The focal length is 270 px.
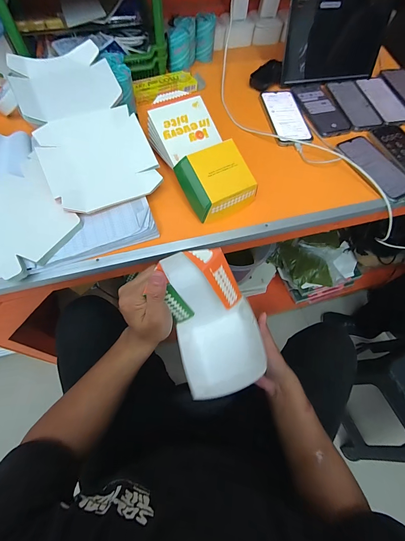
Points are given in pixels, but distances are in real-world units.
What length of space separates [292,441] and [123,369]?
0.922 feet

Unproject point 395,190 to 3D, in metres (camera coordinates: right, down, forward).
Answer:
(0.372, -0.153, 0.526)

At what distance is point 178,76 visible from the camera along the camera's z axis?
24.81 inches

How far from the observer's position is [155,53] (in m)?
0.586

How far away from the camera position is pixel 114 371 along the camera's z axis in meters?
0.369

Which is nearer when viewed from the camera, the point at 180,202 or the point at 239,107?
the point at 180,202

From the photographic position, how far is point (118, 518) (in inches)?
10.15

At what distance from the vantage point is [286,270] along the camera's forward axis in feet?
3.456

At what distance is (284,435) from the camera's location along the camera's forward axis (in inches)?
16.79

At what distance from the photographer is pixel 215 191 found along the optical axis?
1.428 ft

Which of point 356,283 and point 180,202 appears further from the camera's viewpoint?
point 356,283

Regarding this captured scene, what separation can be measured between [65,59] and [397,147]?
0.685 meters

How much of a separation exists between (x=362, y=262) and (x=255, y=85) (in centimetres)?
80.7

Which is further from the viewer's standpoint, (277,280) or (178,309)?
(277,280)

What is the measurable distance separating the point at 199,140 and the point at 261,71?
0.326m

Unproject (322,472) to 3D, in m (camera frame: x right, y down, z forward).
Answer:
(0.176, 0.296, 0.400)

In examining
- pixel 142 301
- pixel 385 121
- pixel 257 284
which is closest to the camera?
pixel 142 301

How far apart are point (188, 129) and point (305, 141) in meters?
0.257

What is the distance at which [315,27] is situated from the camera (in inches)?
23.68

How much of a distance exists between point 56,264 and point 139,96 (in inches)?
16.70

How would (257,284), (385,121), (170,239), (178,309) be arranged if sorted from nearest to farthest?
(178,309) < (170,239) < (385,121) < (257,284)

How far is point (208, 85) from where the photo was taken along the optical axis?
649 mm

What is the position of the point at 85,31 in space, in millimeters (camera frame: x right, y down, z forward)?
(-256, -520, 595)
